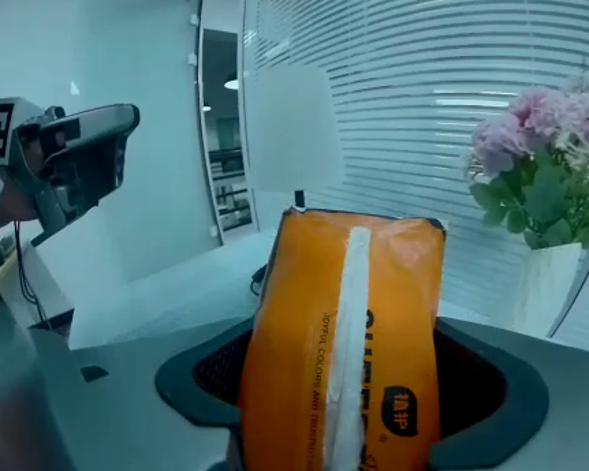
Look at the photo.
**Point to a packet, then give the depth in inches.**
(343,369), 2.8 inches

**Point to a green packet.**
I can't find the green packet in this picture.

